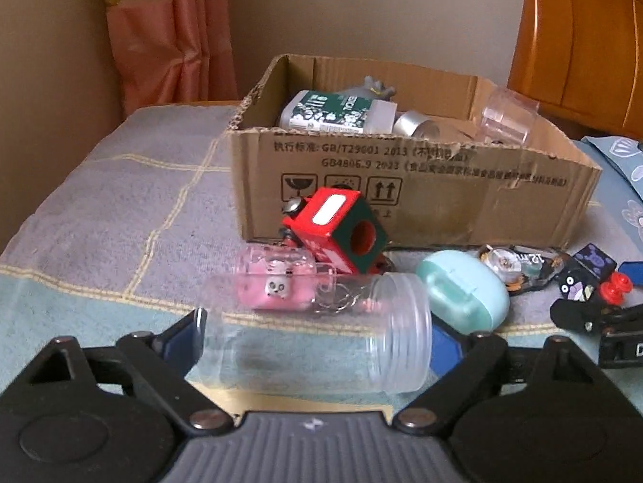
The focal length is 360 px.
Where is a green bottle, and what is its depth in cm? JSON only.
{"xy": [336, 112], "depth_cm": 25.4}
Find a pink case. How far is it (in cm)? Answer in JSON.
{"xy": [268, 282], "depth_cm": 12.5}
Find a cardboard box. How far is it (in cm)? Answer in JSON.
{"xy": [412, 195], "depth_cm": 20.2}
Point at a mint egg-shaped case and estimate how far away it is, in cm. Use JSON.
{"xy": [463, 288], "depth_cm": 17.6}
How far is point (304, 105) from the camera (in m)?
0.26
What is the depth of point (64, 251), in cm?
20.4
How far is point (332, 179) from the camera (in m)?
0.20
